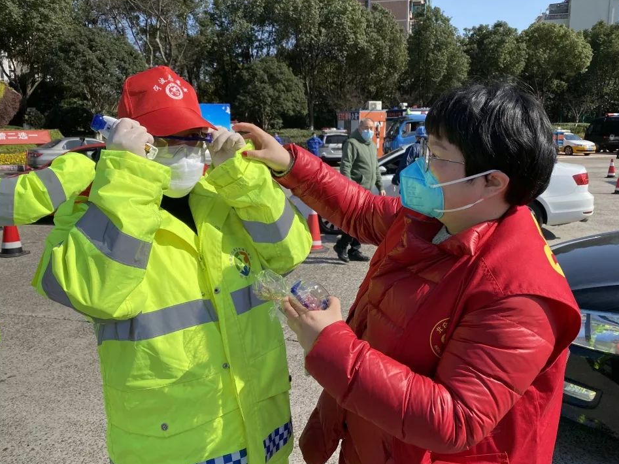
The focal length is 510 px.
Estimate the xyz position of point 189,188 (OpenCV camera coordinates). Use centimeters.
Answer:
(-39, -14, 165)

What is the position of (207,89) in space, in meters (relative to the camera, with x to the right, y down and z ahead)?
(-7.24, -10.14, 35.78)

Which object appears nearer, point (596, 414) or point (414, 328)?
point (414, 328)

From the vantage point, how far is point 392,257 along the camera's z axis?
4.46 feet

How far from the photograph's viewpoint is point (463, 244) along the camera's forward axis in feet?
3.93

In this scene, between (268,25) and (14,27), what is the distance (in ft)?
47.6

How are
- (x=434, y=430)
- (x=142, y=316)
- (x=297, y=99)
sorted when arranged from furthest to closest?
(x=297, y=99) → (x=142, y=316) → (x=434, y=430)

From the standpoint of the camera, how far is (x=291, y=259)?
5.31ft

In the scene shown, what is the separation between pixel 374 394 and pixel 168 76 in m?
1.28

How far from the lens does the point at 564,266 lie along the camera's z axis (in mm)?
3394

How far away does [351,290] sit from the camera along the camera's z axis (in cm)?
586

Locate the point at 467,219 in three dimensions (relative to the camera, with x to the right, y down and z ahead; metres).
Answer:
(0.41, -0.03, 1.32)

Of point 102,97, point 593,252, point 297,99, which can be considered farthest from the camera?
point 297,99

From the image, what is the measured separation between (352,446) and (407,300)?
0.54 meters

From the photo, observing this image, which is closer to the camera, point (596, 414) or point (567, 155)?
point (596, 414)

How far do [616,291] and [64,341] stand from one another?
4.29m

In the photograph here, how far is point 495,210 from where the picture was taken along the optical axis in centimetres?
128

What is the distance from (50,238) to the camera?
135 centimetres

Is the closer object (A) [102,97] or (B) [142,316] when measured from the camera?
(B) [142,316]

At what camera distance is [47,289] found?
1286 millimetres

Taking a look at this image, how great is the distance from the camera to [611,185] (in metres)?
15.1

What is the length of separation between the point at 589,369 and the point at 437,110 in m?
2.05

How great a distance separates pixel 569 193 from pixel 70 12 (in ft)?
95.5
